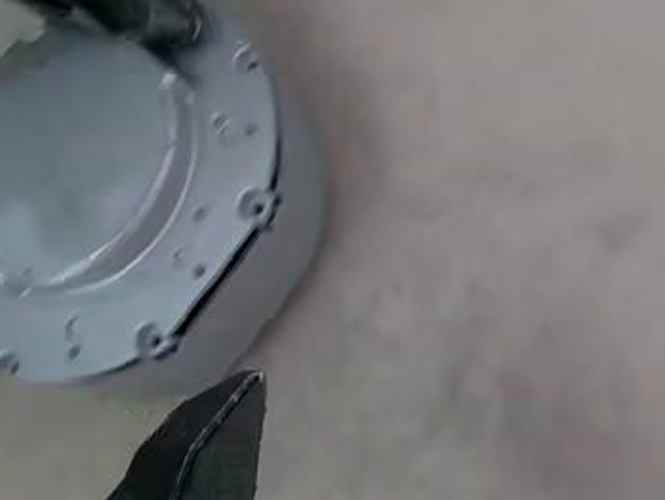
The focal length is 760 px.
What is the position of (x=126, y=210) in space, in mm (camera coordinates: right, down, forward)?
(-39, -7, 151)

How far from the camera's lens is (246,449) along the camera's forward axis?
0.306 ft

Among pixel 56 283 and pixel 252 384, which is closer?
pixel 252 384

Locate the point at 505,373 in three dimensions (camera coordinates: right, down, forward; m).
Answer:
(0.037, 0.026, 0.157)

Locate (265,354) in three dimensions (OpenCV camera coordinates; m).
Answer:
(-0.015, 0.024, 0.176)

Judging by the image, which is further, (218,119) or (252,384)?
(218,119)

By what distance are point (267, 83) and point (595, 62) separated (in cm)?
7.7

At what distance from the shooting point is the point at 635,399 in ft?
0.479

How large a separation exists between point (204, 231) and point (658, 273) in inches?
3.68

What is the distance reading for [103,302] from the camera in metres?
0.153

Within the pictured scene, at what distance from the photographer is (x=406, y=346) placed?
0.546 ft

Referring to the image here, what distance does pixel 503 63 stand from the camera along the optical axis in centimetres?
18.3

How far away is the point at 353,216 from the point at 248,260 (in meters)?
0.039

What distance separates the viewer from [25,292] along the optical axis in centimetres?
15.8

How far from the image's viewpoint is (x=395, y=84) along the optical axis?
19.1 centimetres

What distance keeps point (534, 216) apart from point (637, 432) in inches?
2.04

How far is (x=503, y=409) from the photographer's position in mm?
155

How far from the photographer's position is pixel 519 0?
188 millimetres

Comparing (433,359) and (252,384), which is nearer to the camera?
(252,384)

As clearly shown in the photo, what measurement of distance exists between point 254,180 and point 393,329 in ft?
0.152

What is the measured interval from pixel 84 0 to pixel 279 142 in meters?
0.047
